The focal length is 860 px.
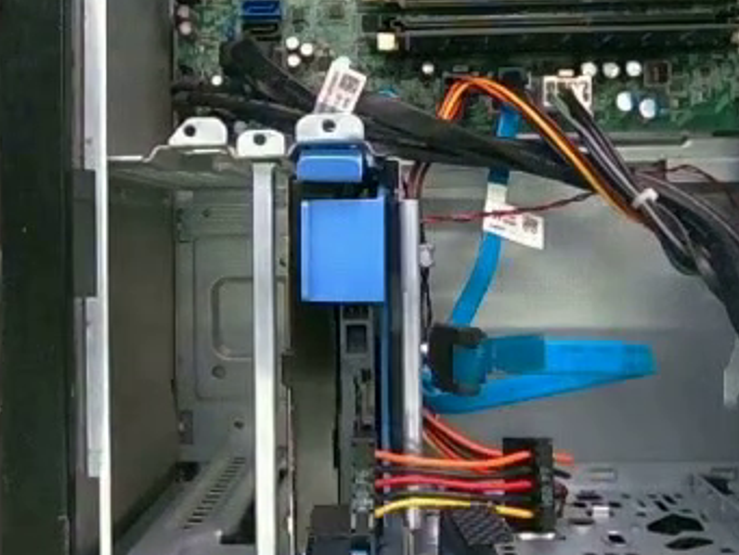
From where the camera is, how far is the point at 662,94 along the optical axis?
1.174 feet

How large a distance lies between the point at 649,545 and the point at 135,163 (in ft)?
0.731

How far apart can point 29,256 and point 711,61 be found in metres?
0.284

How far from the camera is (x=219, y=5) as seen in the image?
36.2cm

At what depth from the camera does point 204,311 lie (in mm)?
385

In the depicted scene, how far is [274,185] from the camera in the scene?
0.229 m

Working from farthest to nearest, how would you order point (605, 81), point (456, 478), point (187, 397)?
1. point (187, 397)
2. point (605, 81)
3. point (456, 478)

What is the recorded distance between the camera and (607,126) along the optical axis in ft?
1.186

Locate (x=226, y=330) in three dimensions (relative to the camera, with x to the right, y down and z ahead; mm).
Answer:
(-64, 23, 385)

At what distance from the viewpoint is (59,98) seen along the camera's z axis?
20.7 centimetres

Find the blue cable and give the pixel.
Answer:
(532, 365)

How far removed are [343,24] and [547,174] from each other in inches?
4.51

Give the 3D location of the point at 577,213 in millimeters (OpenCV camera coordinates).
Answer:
(91, -28, 380)

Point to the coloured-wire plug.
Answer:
(523,486)

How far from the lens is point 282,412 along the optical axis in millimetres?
233

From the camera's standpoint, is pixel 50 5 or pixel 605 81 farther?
pixel 605 81

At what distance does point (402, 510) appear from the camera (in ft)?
0.756

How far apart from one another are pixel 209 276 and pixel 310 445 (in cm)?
16.9

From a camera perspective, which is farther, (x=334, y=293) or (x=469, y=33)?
(x=469, y=33)
